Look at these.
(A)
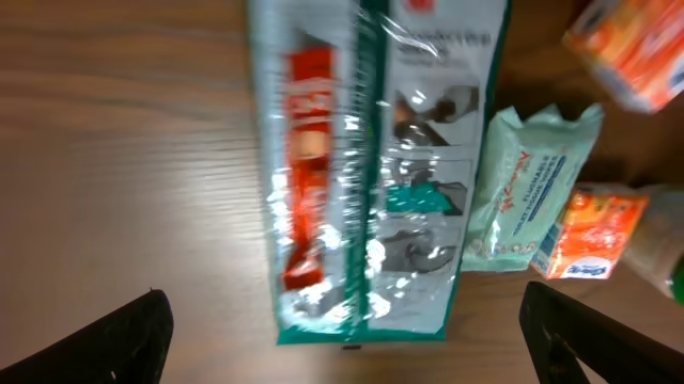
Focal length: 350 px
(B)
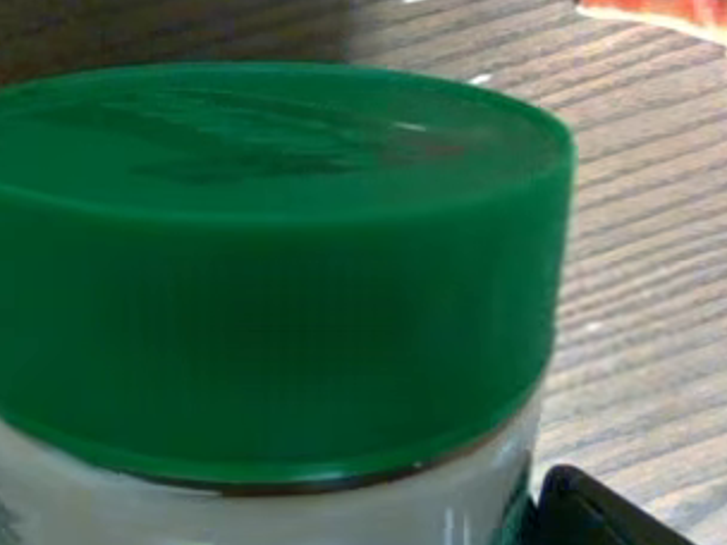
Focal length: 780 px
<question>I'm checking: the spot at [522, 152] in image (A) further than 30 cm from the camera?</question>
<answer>No</answer>
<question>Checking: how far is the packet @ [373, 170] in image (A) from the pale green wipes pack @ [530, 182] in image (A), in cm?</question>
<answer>9.9 cm</answer>
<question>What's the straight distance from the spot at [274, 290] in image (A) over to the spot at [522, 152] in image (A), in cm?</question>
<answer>19.9 cm</answer>
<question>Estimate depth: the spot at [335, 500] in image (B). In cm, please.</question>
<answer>7.2 cm</answer>
